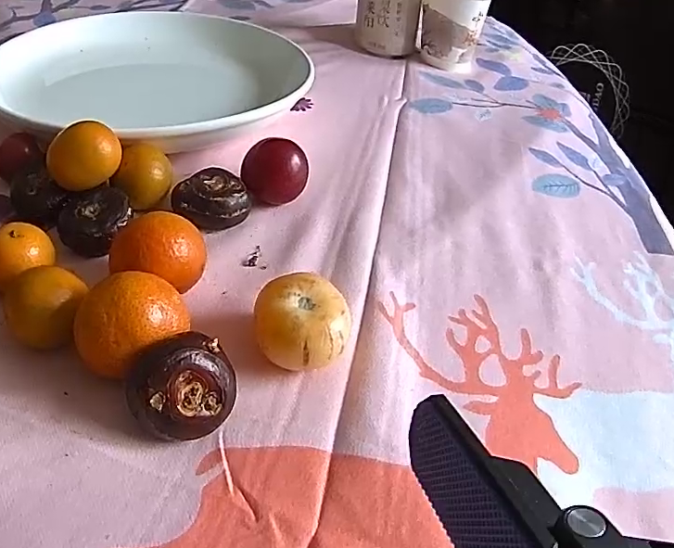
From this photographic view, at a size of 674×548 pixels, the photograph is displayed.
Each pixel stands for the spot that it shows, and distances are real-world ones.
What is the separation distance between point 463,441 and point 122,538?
132mm

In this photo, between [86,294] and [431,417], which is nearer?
[431,417]

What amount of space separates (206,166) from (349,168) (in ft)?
0.312

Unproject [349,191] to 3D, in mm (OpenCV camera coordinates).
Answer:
(8, -51, 356)

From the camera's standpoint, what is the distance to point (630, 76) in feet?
4.123

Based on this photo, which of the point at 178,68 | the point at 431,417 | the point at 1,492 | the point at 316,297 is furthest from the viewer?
the point at 178,68

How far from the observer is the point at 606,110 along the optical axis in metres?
1.308

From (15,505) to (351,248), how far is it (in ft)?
0.695

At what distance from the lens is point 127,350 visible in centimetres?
20.2

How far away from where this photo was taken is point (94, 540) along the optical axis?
0.168 m

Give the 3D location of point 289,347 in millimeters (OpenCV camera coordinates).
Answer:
(-19, 29, 230)

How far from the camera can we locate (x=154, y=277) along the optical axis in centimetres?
21.9

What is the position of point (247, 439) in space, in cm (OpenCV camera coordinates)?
(-3.3, 6.5, 21.6)

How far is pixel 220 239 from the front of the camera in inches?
12.07

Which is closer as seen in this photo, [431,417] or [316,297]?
[431,417]

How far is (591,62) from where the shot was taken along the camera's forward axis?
1.243m

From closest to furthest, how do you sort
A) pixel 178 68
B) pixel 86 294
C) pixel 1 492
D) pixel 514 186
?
pixel 1 492, pixel 86 294, pixel 514 186, pixel 178 68

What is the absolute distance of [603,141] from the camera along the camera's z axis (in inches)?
17.79

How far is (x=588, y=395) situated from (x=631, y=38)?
1.292 m

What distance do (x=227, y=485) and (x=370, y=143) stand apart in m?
0.274

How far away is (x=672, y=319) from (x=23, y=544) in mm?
347

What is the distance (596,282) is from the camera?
32.1 cm

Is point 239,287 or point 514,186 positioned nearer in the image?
point 239,287
